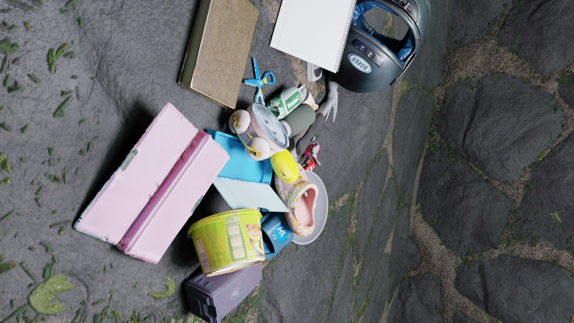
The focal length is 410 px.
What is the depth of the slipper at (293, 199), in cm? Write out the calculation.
Edges: (276, 174), (298, 235)
Physical size across the view ≈ 15.6 cm
Size in the image = √((298 - 276)² + (235 - 174)²) = 65 px
Distance = focal length · physical size / size in the image = 410 · 15.6 / 65 = 98.4 cm
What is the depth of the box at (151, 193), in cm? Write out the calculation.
Edges: (202, 130), (114, 245)
Physical size across the view ≈ 23.4 cm
Size in the image = √((202 - 114)² + (245 - 130)²) = 145 px
Distance = focal length · physical size / size in the image = 410 · 23.4 / 145 = 66.2 cm
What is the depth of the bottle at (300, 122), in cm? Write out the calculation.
Edges: (286, 131), (313, 109)
Physical size across the view ≈ 8.8 cm
Size in the image = √((313 - 286)² + (131 - 109)²) = 35 px
Distance = focal length · physical size / size in the image = 410 · 8.8 / 35 = 103.1 cm
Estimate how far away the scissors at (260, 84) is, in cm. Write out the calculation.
Edges: (252, 57), (265, 105)
Physical size across the view ≈ 11.2 cm
Size in the image = √((265 - 252)² + (105 - 57)²) = 50 px
Distance = focal length · physical size / size in the image = 410 · 11.2 / 50 = 91.8 cm
